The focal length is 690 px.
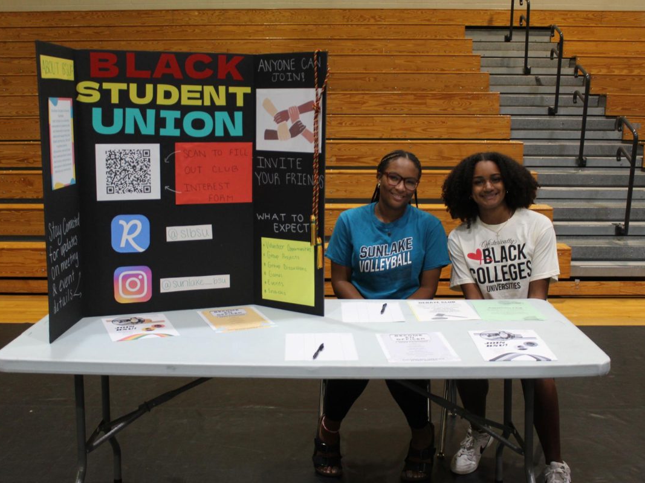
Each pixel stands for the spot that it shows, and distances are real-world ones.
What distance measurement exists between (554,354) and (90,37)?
6.35 metres

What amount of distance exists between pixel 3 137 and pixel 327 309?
4.57 m

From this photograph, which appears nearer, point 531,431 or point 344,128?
point 531,431

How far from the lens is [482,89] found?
6182 millimetres

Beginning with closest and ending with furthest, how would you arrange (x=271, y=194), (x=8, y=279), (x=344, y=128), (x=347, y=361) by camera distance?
(x=347, y=361)
(x=271, y=194)
(x=8, y=279)
(x=344, y=128)

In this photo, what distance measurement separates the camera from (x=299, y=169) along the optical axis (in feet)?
7.06

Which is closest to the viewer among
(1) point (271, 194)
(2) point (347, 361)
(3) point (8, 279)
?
(2) point (347, 361)

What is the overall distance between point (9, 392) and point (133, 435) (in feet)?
2.47

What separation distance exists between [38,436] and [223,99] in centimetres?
157

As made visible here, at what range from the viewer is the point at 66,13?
7.24 metres

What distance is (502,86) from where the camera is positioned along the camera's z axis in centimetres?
643

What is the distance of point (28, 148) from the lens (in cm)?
553

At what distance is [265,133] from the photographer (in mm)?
2200

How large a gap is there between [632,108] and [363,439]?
15.3 feet

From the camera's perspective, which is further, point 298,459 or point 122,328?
point 298,459

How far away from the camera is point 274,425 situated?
2863 mm

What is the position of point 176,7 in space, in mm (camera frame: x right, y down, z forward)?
(-1569, -2512, 7456)

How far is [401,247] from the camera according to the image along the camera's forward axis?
8.13 feet

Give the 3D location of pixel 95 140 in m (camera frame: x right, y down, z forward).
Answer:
(-0.67, -0.30, 2.07)

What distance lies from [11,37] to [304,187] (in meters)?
6.18

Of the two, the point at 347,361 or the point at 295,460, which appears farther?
the point at 295,460

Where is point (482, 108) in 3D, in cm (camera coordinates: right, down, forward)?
(135, -112, 587)

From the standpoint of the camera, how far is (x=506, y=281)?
246 centimetres
